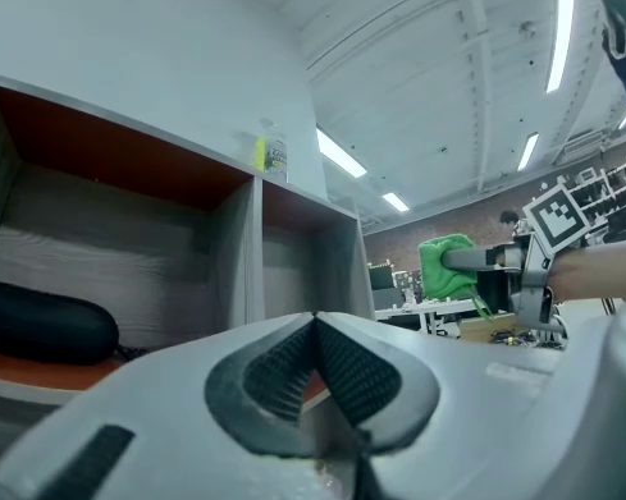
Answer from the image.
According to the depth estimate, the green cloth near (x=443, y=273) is 0.25 meters from the camera.
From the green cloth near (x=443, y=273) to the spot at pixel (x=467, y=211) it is 5.01 meters.
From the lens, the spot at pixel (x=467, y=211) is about 3.78 meters away.
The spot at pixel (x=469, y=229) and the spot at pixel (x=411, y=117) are 3.20 meters apart.
